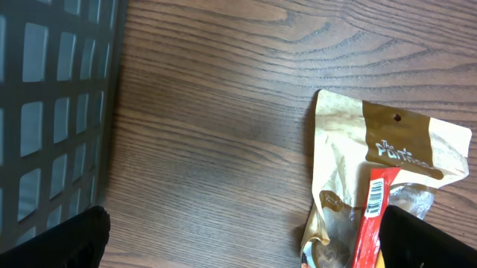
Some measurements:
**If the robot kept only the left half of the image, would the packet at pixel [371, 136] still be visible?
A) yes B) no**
B

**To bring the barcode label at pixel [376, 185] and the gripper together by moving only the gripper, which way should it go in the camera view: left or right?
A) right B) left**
A

